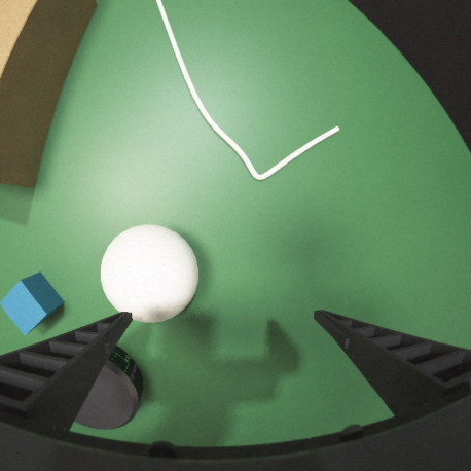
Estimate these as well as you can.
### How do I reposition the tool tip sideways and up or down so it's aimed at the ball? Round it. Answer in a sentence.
In its own frame, the gripper should go toward the ball by 4 centimeters to the left and 2 centimeters up.

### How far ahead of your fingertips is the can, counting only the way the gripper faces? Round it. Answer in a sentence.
The approach-axis offset between the TCP and the can is 5 centimeters.

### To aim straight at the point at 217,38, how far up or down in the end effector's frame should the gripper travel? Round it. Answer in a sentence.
In the eye-in-hand camera, the up/down gap between the gripper's aim and the point at 217,38 is 21 centimeters up.

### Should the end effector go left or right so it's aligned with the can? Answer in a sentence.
For alignment with the can, the direction of travel is left.

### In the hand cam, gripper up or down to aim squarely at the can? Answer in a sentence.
In the gripper's camera frame, the direction toward the can is down.

